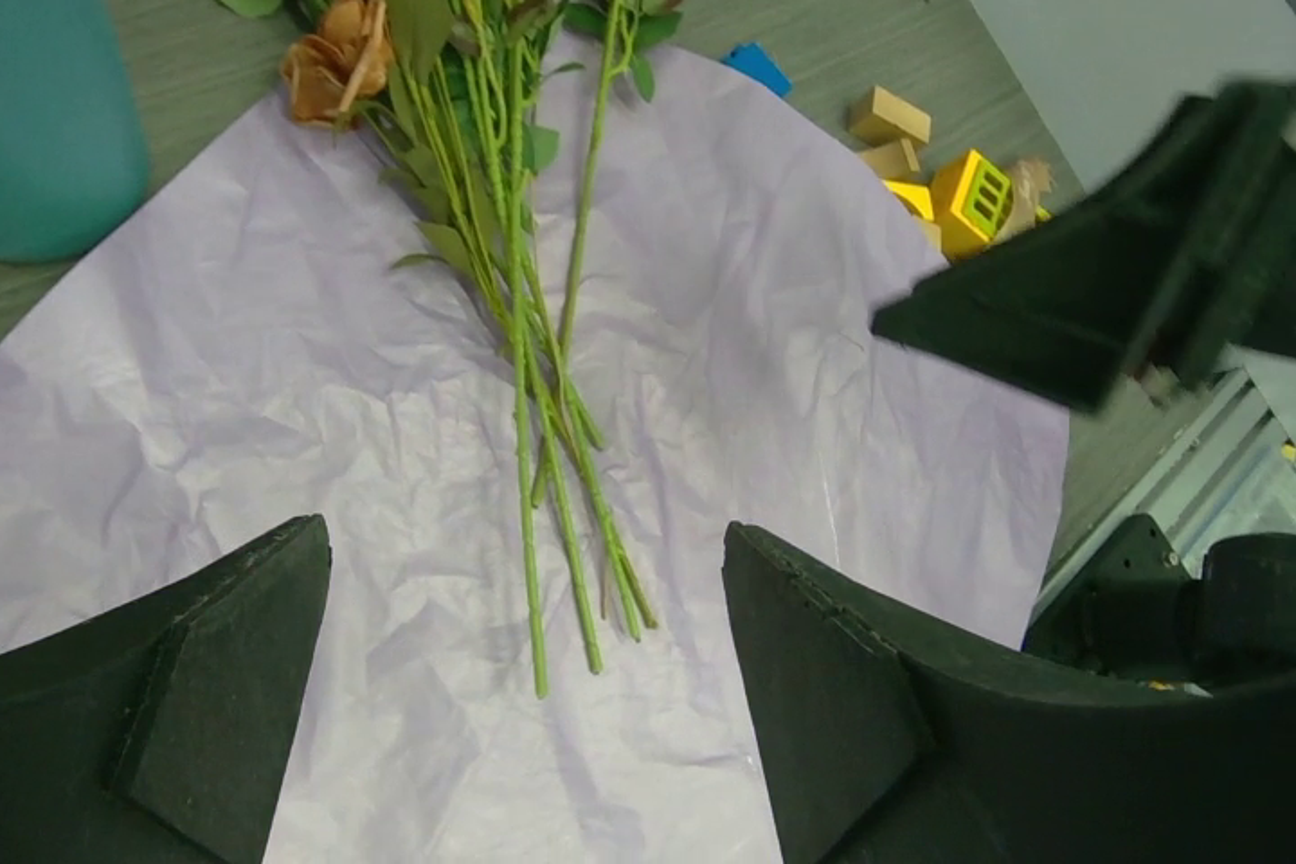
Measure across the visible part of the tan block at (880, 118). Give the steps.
Actual span ≈ 5.7 cm
Endpoints: (855, 104), (925, 145)
Apparent span = √((925 - 855)² + (145 - 104)²) = 81 px
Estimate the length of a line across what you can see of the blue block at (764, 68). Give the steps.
Actual span ≈ 4.3 cm
Endpoints: (733, 50), (791, 83)
Apparent span = √((791 - 733)² + (83 - 50)²) = 67 px
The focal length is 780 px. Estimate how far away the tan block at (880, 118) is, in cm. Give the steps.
Depth = focal length × actual span / apparent span = 780 × 5.7 / 81 = 54.9 cm
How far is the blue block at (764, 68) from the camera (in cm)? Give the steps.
Depth = focal length × actual span / apparent span = 780 × 4.3 / 67 = 50.1 cm
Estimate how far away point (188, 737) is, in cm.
8.9
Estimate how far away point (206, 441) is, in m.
0.333
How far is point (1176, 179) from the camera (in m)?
0.229
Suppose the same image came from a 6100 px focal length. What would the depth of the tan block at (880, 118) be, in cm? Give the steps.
Depth = focal length × actual span / apparent span = 6100 × 5.7 / 81 = 429.3 cm
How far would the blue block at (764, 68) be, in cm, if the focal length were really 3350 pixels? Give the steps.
Depth = focal length × actual span / apparent span = 3350 × 4.3 / 67 = 215.0 cm
